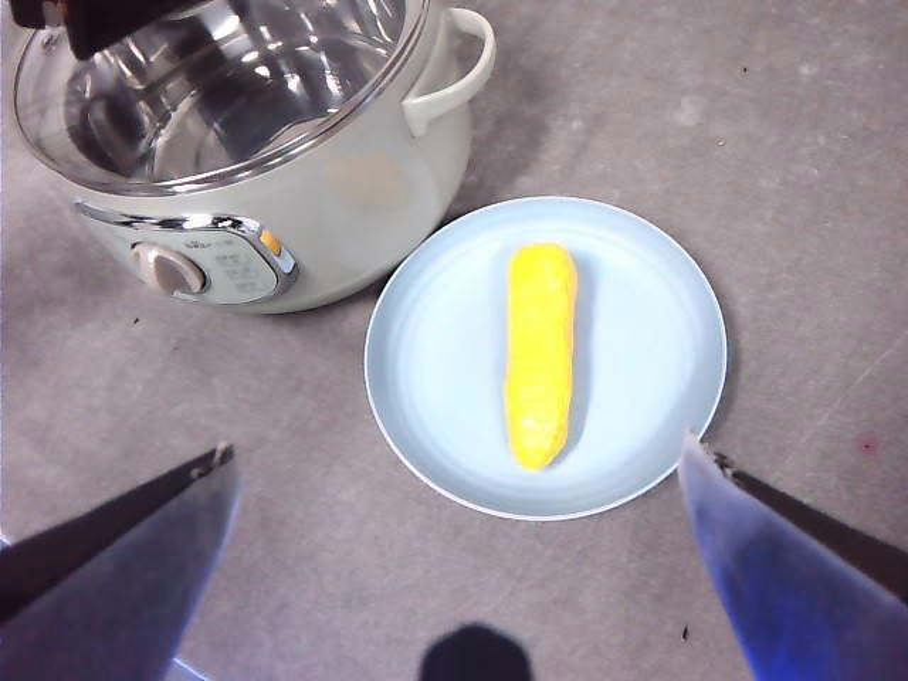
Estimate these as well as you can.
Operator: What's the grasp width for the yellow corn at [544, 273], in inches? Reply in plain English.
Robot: The physical width of the yellow corn at [544, 273] comes out to 1.3 in.
